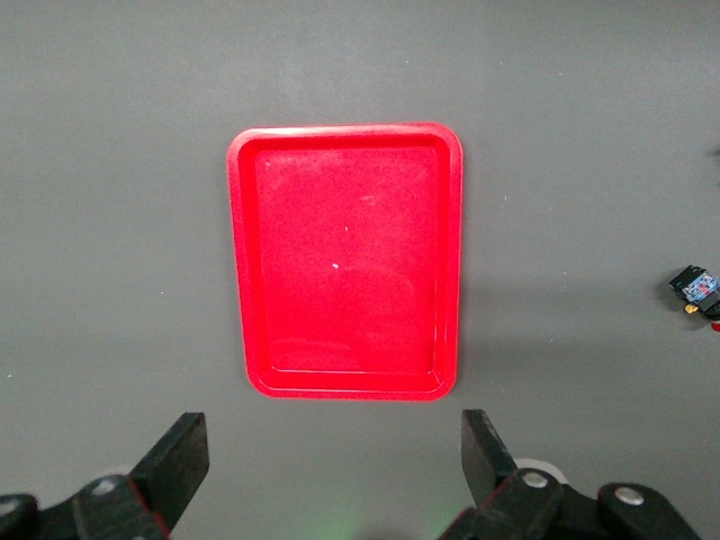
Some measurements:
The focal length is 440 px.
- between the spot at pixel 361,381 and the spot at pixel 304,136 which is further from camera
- the spot at pixel 361,381
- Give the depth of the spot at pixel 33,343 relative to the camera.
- about 24.0 inches
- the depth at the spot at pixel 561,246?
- about 20.2 inches
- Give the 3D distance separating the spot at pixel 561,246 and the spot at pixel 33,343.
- about 28.3 inches
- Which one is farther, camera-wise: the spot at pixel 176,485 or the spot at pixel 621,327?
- the spot at pixel 621,327
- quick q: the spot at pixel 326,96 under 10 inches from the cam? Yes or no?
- no
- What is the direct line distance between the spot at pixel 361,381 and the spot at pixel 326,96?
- about 13.9 inches
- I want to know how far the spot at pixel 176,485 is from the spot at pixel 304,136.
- about 16.7 inches
